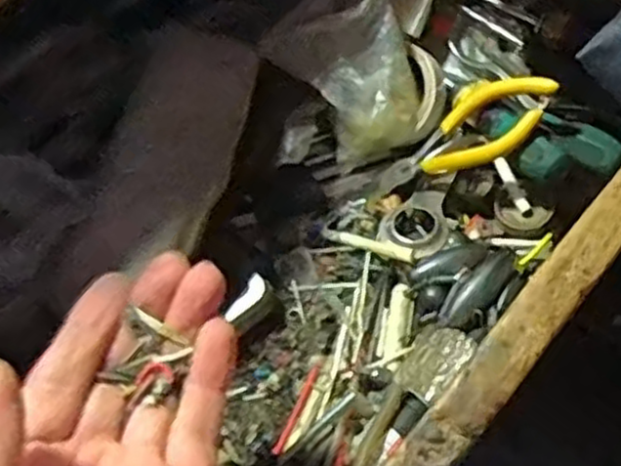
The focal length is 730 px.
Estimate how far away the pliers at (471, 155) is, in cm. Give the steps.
Edge pixels: (376, 193), (558, 85)
Physical span across the line of sight ~ 11.3 cm
Apparent span = sqrt((558 - 376)**2 + (193 - 85)**2) = 212 px
Depth = focal length * physical span / apparent span = 730 * 11.3 / 212 = 38.9 cm
